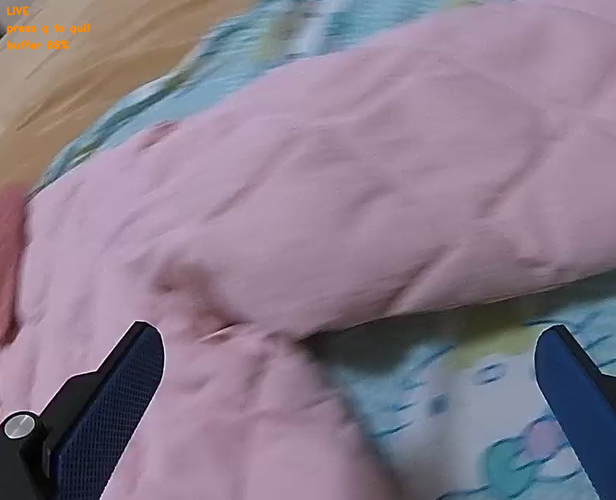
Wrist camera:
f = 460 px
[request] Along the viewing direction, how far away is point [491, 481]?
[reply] 0.145 metres
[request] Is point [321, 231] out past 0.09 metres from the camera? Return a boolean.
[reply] true
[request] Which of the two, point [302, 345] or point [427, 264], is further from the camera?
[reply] point [302, 345]
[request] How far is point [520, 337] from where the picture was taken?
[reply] 0.163 metres
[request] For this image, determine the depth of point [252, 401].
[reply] 0.177 metres
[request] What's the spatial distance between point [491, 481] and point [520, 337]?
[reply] 0.058 metres
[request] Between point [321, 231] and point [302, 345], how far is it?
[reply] 0.056 metres
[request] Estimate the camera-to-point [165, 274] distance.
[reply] 0.218 metres
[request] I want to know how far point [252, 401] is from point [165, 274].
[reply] 0.079 metres
